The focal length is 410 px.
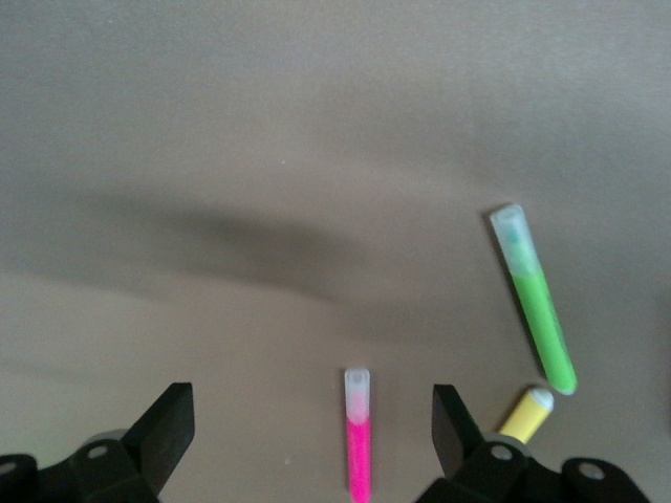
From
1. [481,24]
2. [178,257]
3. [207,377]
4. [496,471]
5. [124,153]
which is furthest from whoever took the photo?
[207,377]

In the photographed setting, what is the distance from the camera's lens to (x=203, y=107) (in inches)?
7.05

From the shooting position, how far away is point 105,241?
212 millimetres

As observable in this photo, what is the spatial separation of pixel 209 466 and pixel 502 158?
0.291 metres

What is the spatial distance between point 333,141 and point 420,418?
0.194 meters

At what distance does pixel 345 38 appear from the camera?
0.543 ft

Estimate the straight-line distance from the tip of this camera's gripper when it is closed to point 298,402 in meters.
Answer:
0.111

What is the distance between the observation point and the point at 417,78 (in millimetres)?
172

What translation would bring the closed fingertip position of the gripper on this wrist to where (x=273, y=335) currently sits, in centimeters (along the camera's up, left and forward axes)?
(1.5, 2.9, 7.7)

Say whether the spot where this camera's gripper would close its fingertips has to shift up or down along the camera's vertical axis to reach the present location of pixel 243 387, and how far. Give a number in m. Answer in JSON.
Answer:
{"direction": "down", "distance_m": 0.023}

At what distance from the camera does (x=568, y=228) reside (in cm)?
20.5

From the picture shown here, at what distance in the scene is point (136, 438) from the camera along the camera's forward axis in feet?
0.379

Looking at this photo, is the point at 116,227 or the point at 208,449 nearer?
the point at 116,227

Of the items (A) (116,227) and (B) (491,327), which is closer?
(A) (116,227)

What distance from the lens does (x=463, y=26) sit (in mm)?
163

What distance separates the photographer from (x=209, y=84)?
175 mm

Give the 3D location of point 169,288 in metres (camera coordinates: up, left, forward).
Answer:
(-0.018, 0.094, 0.226)

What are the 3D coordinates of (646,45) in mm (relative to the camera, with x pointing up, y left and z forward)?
(86, -126, 165)

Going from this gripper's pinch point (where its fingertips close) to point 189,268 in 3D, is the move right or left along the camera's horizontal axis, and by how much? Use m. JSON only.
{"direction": "left", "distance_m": 0.070}

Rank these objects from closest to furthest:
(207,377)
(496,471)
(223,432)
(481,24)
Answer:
(496,471), (481,24), (207,377), (223,432)

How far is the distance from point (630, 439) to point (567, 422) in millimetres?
50

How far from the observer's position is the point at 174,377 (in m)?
0.259

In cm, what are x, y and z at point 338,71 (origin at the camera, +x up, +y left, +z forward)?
(7.8, 0.0, 17.2)

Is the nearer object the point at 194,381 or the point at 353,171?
the point at 353,171

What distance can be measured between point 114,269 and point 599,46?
25.3 centimetres

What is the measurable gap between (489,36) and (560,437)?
263mm

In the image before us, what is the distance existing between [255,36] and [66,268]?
0.160 meters
